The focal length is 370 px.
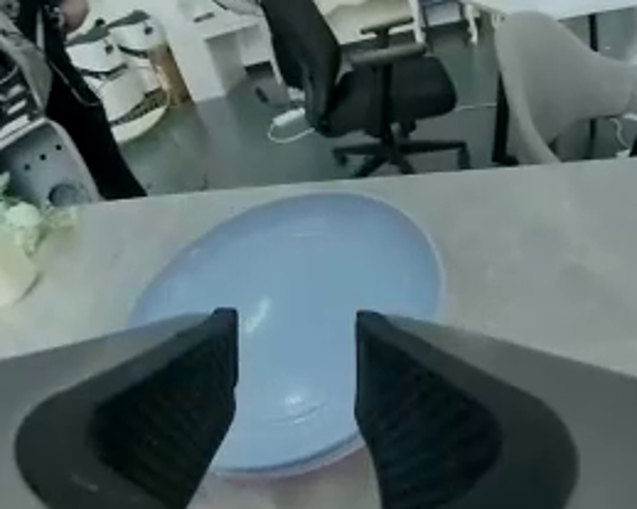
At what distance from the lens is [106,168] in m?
1.17

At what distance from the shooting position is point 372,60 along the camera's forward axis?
1008 mm

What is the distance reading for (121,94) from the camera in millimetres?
2949

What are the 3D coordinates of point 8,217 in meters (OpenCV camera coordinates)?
(-0.514, -0.027, 0.510)

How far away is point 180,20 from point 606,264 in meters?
3.77

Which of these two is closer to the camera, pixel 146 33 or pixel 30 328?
pixel 30 328

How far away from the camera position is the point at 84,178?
100.4 centimetres

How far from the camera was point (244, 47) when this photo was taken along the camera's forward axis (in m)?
3.38

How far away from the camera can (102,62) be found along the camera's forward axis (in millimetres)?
2711

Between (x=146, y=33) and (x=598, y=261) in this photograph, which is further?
(x=146, y=33)

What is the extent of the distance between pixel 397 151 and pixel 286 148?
84.9 cm

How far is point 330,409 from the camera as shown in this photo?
253 mm

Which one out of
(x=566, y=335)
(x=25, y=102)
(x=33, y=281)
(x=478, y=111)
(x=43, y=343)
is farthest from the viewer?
(x=478, y=111)

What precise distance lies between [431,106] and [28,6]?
135.9 cm

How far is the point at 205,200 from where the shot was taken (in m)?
0.50

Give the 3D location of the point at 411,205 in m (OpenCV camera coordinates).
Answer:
(0.098, -0.049, 0.385)

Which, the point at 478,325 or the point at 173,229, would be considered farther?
the point at 173,229

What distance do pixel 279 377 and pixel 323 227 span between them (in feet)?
0.45

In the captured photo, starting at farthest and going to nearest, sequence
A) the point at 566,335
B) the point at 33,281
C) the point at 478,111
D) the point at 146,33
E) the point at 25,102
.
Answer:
1. the point at 146,33
2. the point at 478,111
3. the point at 25,102
4. the point at 33,281
5. the point at 566,335

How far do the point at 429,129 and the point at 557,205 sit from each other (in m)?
1.75

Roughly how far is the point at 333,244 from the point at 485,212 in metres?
0.15

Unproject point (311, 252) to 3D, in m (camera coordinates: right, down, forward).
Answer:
(-0.007, -0.002, 0.350)

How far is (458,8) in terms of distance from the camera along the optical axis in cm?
265.3
